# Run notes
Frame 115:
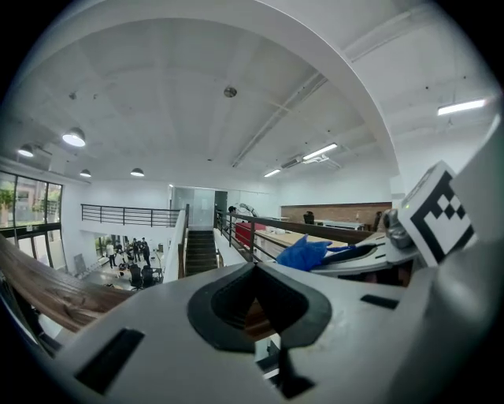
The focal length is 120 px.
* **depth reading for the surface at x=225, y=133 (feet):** 12.2
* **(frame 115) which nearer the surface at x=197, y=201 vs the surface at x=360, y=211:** surface at x=360, y=211
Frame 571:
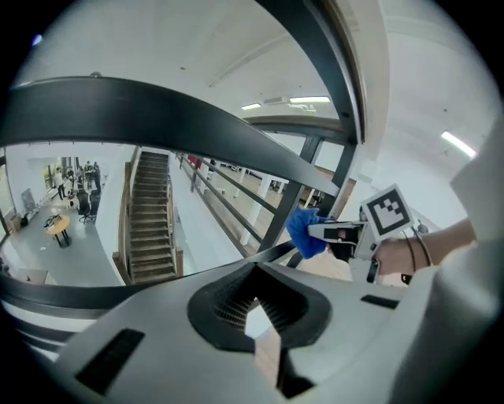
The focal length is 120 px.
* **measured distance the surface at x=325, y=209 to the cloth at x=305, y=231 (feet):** 0.6
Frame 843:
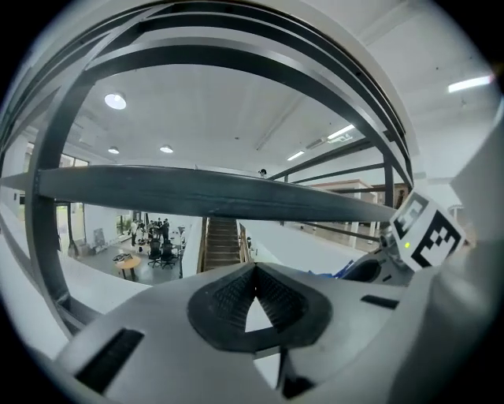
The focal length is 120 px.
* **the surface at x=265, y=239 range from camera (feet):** 7.4
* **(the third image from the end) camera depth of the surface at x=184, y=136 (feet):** 12.2
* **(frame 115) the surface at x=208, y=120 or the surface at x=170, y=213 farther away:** surface at x=170, y=213
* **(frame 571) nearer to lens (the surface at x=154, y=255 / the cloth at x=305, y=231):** cloth at x=305, y=231
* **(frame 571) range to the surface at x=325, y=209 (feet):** 1.2
